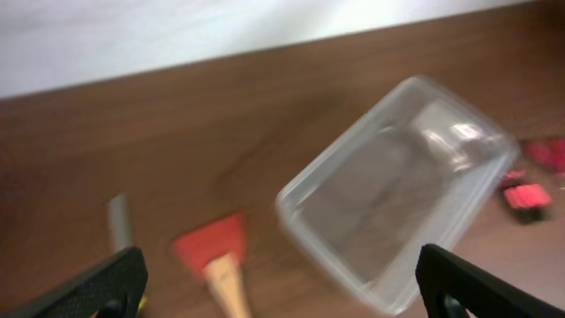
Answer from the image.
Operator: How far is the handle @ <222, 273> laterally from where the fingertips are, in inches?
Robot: left: 3.2in
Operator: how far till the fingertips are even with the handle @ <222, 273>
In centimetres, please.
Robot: approximately 20.4cm
